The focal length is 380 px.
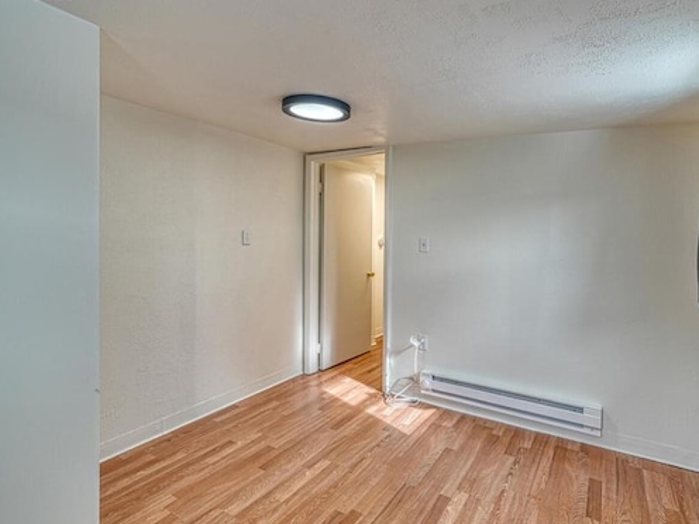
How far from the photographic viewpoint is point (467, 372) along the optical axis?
2926 mm

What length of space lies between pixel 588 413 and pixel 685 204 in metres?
1.42

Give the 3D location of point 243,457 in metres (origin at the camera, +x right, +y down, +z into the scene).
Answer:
(-0.63, 1.18, 2.43)

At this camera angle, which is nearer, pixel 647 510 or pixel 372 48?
pixel 372 48

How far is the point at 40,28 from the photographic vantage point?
132 cm

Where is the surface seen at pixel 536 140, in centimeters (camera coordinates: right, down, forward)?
(132, -86, 257)

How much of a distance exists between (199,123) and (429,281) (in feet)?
6.68

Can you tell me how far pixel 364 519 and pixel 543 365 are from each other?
1.56 metres

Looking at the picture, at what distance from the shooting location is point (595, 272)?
7.85 feet

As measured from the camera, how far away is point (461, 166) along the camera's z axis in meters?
2.88

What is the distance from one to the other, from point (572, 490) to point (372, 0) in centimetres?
248

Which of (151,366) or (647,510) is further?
(151,366)

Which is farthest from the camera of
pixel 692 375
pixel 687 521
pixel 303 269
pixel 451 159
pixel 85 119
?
pixel 303 269

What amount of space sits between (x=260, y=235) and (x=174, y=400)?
135cm

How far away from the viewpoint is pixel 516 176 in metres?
2.66

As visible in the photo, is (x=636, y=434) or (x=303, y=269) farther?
(x=303, y=269)

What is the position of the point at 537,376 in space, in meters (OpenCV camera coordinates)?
(1.34, 0.81, 2.62)

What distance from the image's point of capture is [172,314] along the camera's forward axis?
2712mm

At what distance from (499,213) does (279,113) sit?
5.44 ft

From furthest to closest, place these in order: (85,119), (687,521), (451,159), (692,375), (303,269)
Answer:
(303,269) > (451,159) > (692,375) > (687,521) > (85,119)

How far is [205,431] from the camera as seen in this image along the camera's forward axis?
2.74 meters

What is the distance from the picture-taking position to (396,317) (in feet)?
10.7

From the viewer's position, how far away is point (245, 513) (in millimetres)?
1951
